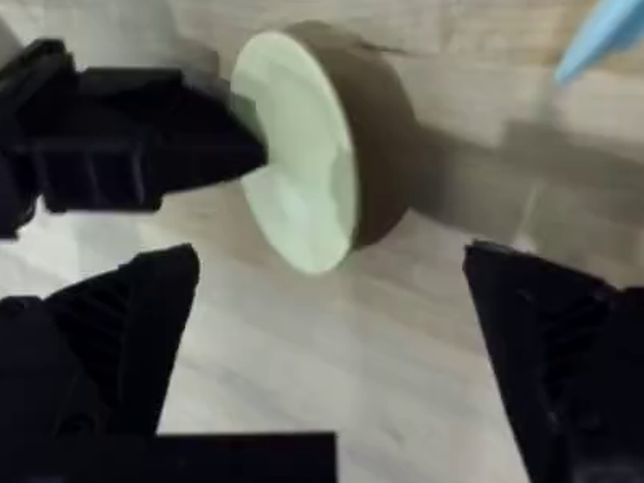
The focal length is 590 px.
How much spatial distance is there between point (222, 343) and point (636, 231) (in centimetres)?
27.6

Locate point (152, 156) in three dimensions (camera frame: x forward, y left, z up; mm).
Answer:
(262, 76, 38)

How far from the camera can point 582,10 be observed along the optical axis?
0.203m

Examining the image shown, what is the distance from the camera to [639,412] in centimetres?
11.1

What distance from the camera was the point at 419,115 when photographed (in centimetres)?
25.6

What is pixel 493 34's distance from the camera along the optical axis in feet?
0.736

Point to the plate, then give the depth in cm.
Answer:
(295, 153), 28.2 cm

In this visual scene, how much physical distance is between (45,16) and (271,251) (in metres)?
0.231

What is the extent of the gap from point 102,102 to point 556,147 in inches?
8.31

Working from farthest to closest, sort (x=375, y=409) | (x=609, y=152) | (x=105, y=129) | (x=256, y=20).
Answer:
(x=375, y=409) → (x=256, y=20) → (x=105, y=129) → (x=609, y=152)

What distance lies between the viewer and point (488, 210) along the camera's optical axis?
0.253 metres

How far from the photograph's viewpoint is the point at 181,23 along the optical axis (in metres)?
0.322

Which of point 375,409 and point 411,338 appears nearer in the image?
point 411,338

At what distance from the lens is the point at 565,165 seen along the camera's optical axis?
22.6 cm

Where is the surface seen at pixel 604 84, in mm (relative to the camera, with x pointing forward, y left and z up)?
(207, -101, 56)

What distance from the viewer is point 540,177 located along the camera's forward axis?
0.768 feet

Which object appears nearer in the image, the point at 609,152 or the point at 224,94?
the point at 609,152
